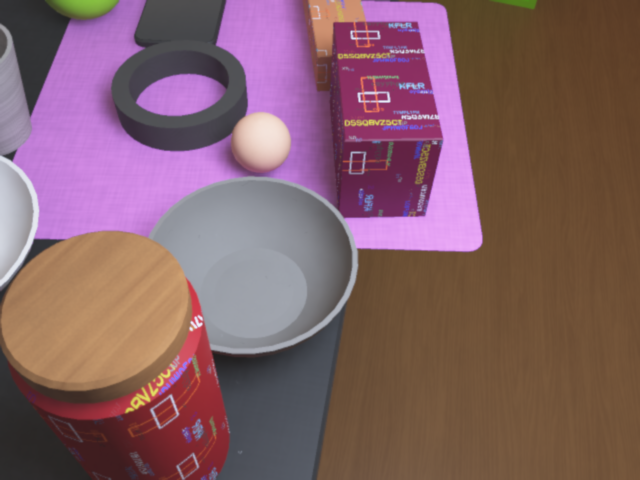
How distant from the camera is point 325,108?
0.53 m

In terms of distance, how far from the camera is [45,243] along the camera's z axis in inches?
17.40

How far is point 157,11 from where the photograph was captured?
0.58 metres

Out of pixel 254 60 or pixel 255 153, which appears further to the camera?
pixel 254 60

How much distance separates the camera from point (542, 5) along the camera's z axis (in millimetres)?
1730

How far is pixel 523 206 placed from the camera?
131.6 centimetres

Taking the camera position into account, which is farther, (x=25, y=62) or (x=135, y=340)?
(x=25, y=62)

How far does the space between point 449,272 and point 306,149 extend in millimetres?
770

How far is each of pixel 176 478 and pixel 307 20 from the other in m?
0.41

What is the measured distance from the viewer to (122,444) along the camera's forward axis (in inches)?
10.12

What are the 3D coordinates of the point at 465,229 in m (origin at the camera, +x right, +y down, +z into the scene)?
(0.100, -0.007, 0.457)

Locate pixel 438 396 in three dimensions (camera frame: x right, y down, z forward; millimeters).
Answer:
(192, 253, 1071)

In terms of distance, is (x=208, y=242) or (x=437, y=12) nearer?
(x=208, y=242)

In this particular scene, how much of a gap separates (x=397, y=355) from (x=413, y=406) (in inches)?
3.62

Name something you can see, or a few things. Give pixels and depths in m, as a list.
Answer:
- bowl (261, 261): 0.432 m
- box (382, 120): 0.410 m

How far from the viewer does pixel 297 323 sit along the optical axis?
0.40 meters

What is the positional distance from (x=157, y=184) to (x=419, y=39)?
0.21m

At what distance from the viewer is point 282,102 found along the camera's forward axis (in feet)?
1.74
